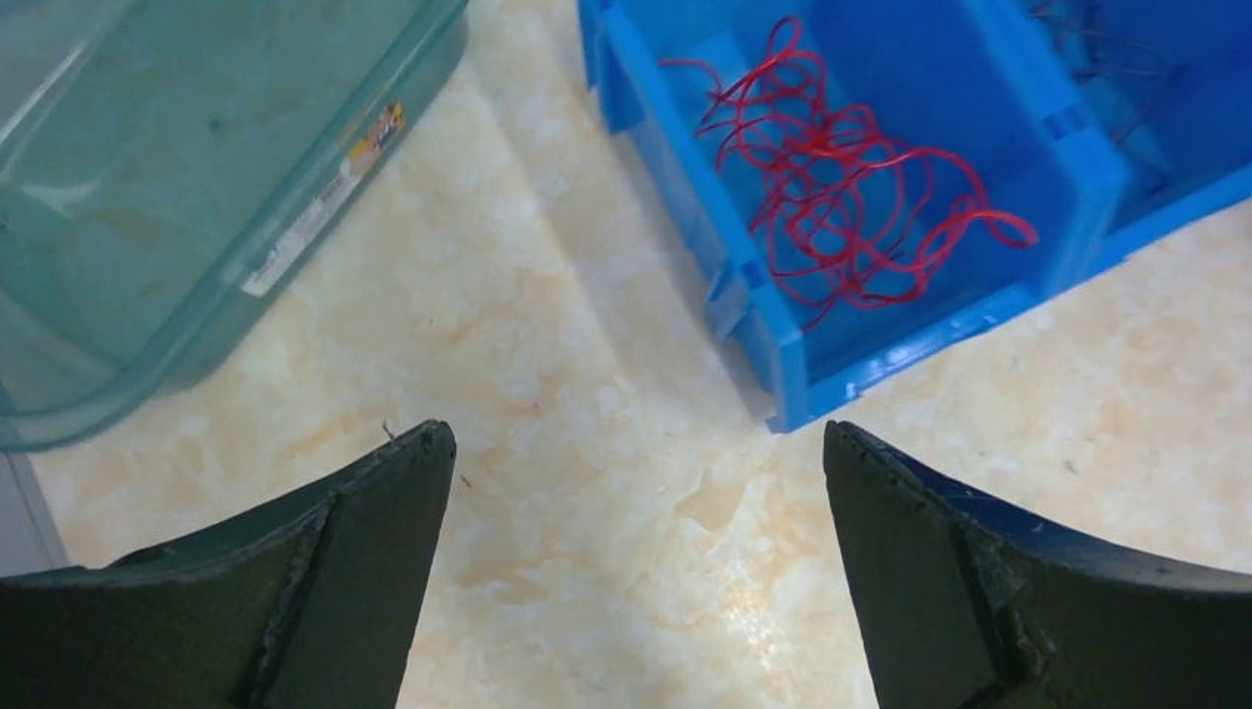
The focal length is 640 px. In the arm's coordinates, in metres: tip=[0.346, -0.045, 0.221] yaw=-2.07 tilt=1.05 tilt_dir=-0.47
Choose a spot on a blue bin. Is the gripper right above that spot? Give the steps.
Blue bin: pixel (945, 62)
Going straight down, the gripper lands at: (654, 457)
Error right in the picture ≈ 0.138 m
Error up in the picture ≈ 0.179 m
Picture right, in the arm's axes = (cos(yaw), sin(yaw)) = (cos(-2.07), sin(-2.07)) = (-0.479, -0.878)
Picture up, in the arm's axes = (-sin(yaw), cos(yaw)) = (0.878, -0.479)
Move = error right * picture right + error up * picture up = 0.138 * (-0.479, -0.878) + 0.179 * (0.878, -0.479) = (0.091, -0.207) m
Goal = tip + move = (0.346, -0.045) + (0.091, -0.207) = (0.437, -0.252) m
Length of the move = sqrt(0.091^2 + (-0.207)^2) = 0.226 m
Lined up (within 0.02 m)? 0.226 >= 0.02, so no
